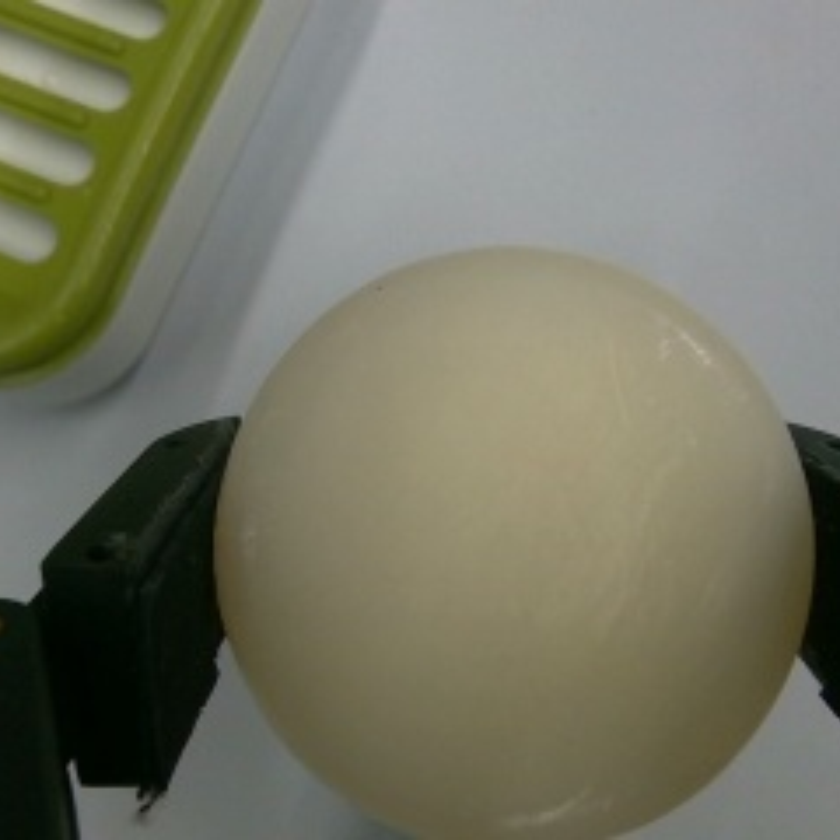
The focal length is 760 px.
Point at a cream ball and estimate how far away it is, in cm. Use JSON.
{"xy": [516, 530], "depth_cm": 7.5}
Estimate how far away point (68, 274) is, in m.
0.123
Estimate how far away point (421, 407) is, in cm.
7.7
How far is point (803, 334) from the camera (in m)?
0.164
